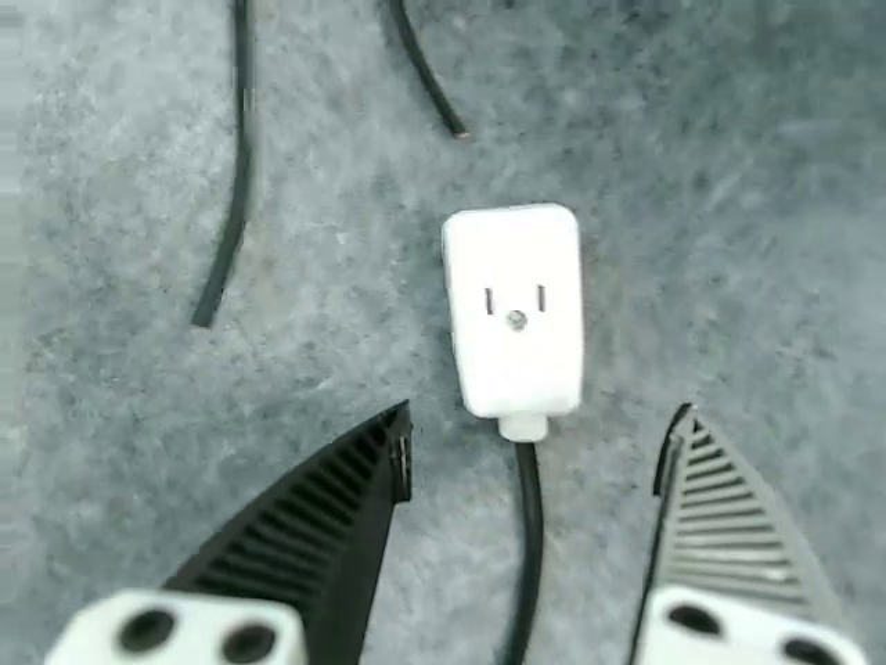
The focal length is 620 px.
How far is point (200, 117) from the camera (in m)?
0.175
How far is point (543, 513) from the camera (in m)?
0.170
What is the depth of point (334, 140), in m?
0.168
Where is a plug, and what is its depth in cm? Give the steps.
Position in the image: (512, 259)
Endpoints: (508, 207), (526, 441)
Span in pixels = √((526 − 508)² + (441 − 207)²) = 235 px
True span ≈ 5.9 cm
Depth = focal length × true span ÷ span in pixels = 620 × 5.9 ÷ 235 = 15.6 cm
